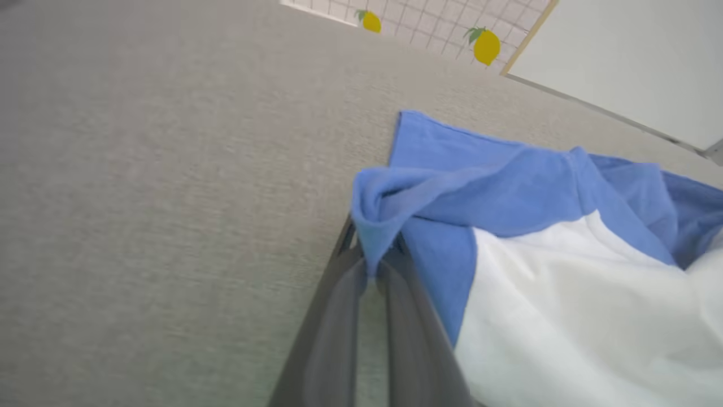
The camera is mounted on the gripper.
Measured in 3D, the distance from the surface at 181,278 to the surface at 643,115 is 62 in.
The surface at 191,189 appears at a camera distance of 6 in.
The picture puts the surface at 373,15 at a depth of 29 in.
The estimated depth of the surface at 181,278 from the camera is 5 in.
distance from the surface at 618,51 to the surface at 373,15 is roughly 33 in
